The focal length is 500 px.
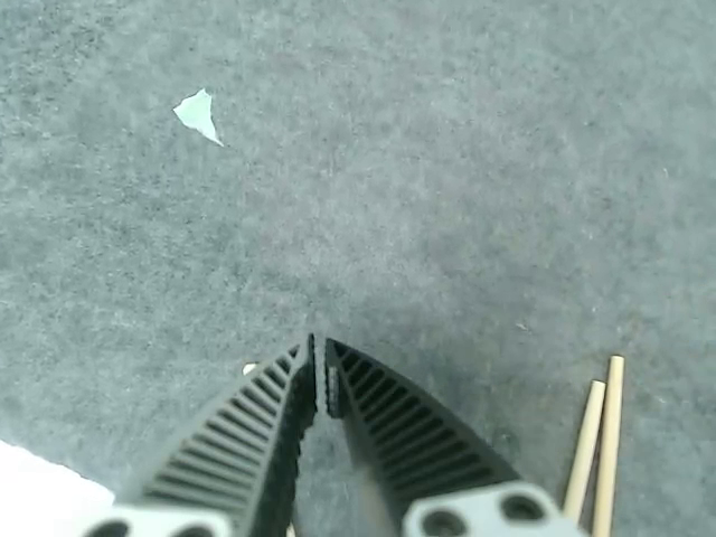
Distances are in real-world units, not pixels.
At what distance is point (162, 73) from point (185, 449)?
161 mm

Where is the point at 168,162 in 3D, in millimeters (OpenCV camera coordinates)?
(-71, -40, 190)

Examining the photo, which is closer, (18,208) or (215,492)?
(215,492)

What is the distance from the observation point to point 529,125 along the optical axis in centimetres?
22.6

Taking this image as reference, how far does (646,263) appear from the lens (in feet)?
0.72

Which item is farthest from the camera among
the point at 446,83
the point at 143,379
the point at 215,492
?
the point at 446,83

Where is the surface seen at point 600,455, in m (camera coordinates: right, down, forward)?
(0.092, 0.070, 0.191)

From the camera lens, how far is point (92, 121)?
7.43 inches

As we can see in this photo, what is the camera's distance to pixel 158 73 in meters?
0.20

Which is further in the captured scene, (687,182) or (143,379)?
(687,182)

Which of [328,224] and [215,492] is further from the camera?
[328,224]

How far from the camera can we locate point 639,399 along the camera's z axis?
20.2cm

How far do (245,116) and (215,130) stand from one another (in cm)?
1.3

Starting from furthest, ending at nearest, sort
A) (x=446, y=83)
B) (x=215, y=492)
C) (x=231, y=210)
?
(x=446, y=83) → (x=231, y=210) → (x=215, y=492)

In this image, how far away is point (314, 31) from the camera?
0.712 feet

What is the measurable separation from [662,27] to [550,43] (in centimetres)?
6.8

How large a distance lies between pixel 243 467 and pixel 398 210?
13.6 centimetres

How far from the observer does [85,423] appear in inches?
6.44

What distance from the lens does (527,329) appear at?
200mm

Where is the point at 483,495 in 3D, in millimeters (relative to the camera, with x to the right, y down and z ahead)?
(19, 33, 75)

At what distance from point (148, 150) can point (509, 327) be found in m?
0.15

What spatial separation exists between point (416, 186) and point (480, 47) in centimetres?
7.8

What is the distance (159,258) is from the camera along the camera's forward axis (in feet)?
0.59
